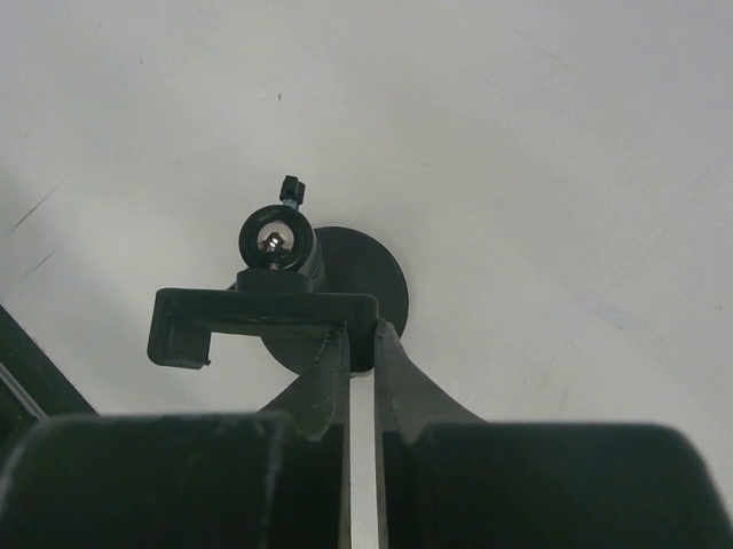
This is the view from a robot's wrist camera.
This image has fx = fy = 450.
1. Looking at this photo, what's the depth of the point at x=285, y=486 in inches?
1.7 inches
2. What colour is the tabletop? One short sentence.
The tabletop is white or light grey.
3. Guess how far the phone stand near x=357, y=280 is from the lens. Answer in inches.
13.0 inches
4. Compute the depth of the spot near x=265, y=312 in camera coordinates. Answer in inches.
5.7 inches
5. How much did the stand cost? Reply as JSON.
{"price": null, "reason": "can't tell from the photo"}
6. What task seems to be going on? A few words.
Gripping a phone stand
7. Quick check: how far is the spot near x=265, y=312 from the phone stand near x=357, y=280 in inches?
7.4 inches
